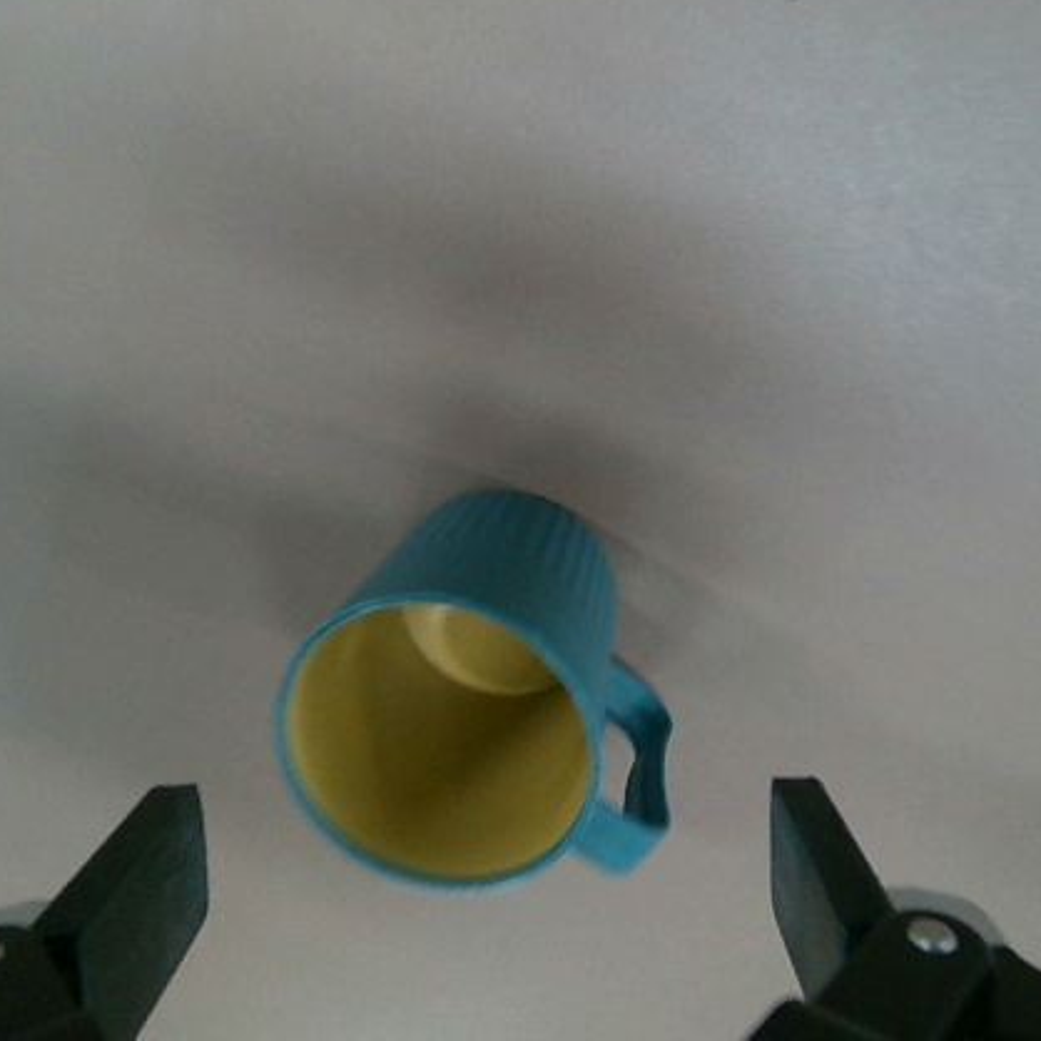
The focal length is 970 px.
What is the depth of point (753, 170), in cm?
28.6
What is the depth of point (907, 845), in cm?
33.2
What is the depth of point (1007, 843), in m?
0.33
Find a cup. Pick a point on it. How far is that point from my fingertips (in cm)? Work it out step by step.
Where the fingertips would meet: at (488, 798), depth ~ 16.4 cm
Cup: at (459, 718), depth ~ 31.4 cm
Forward = object depth - fingertip depth = 31.4 - 16.4 = 15.0 cm
Right of the fingertips ~ -1.9 cm
Down from the fingertips ~ 2.9 cm
Distance = sqrt(forward**2 + right**2 + down**2) = sqrt(15.0**2 + (-1.9)**2 + 2.9**2) = 15.4 cm
